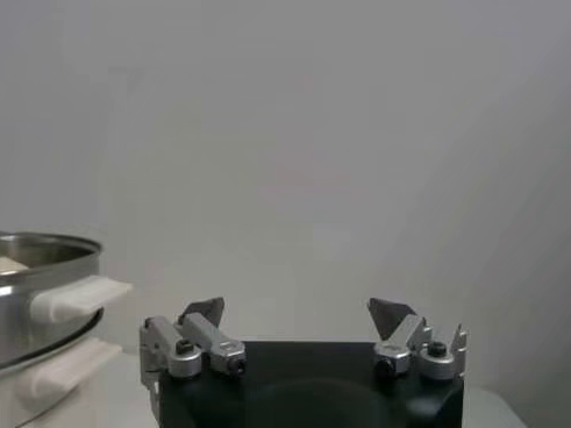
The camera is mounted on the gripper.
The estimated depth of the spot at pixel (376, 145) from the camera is 58 cm.
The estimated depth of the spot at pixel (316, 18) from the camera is 59 cm.
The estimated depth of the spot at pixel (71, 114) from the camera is 65 cm.
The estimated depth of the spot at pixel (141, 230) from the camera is 64 cm.
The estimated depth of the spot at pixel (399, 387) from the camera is 14 cm.
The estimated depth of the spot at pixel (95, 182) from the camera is 65 cm.
